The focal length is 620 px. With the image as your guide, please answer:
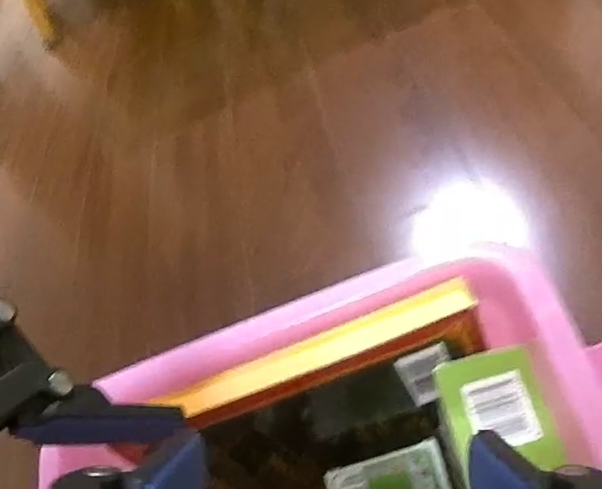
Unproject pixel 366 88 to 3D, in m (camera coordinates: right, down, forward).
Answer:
(0.093, -0.228, 0.889)

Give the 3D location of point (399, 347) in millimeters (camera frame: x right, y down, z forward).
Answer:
(38, 40, 238)

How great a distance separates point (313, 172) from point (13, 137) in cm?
90.0

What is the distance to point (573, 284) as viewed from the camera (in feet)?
1.846

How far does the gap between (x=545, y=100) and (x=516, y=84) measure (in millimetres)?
54

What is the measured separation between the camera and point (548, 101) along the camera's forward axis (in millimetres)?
726

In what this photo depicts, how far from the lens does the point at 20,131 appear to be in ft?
4.489

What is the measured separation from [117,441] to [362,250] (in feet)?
1.789

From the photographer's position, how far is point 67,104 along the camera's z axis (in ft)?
4.368

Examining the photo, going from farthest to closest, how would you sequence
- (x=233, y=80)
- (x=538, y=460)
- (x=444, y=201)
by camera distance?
(x=233, y=80)
(x=444, y=201)
(x=538, y=460)

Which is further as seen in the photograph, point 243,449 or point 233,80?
point 233,80

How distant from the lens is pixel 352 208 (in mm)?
747

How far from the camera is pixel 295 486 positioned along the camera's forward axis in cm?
29.8

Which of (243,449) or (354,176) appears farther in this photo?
(354,176)

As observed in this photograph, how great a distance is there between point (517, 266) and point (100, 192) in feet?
2.971

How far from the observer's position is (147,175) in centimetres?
98.5

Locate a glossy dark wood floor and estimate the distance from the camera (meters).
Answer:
(264, 104), 0.973 meters

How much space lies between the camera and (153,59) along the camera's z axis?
126.3cm
